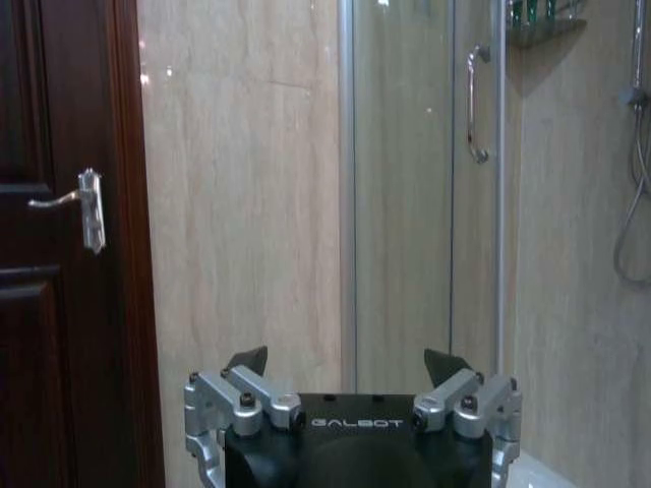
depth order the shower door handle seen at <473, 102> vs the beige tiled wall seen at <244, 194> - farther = beige tiled wall
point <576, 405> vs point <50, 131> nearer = point <50, 131>
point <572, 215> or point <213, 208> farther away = point <572, 215>
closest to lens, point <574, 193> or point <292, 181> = point <292, 181>
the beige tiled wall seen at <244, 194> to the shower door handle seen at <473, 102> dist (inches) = 20.5
